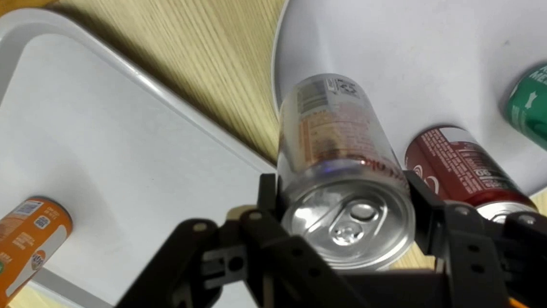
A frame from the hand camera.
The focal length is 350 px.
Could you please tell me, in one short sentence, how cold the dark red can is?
I'm sorry, but I can't tell the can's temperature from a photo.
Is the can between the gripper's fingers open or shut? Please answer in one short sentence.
The can appears to be shut.
If you stretched a string from point column 386, row 95 straight to the round plate seen at column 410, row 37, how long would it be? In m, please. A rough figure will do.
about 0.05 m
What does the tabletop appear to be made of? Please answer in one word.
Wood
Which sits closer to the camera, point column 344, row 262 or the round plate seen at column 410, row 37, in this frame?
point column 344, row 262
Which sits in front relative to the camera, the red can seen at column 462, row 164 or the silver can seen at column 339, row 124?
the silver can
